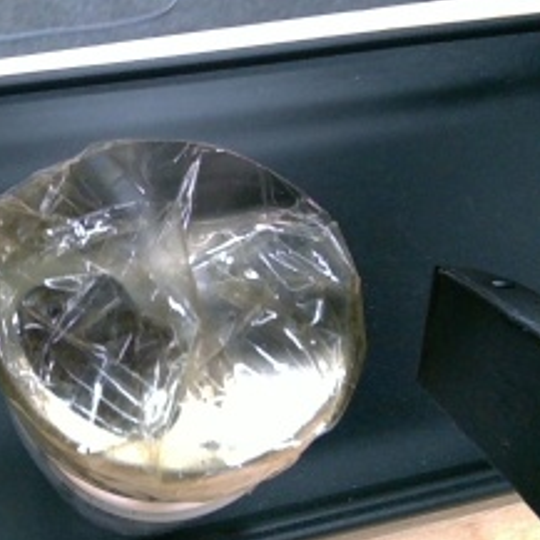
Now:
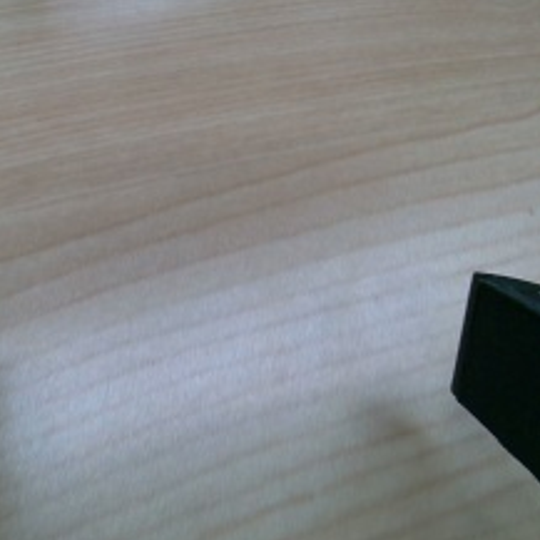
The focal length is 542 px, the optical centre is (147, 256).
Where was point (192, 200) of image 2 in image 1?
out of view
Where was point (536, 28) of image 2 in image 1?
out of view
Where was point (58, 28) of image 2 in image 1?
out of view
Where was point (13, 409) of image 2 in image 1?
out of view
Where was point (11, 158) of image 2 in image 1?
out of view
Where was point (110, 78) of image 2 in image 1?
out of view
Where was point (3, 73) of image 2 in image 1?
out of view
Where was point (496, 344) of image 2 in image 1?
on the gripper
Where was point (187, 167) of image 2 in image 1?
out of view
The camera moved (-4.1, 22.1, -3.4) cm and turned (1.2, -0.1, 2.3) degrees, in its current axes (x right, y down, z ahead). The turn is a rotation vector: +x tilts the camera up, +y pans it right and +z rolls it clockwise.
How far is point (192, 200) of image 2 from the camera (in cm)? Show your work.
In image 1: out of view, so can't triangulate
Depth ≈ 12.8 cm
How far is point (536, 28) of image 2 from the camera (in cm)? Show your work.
In image 1: out of view, so can't triangulate
Depth ≈ 16.3 cm
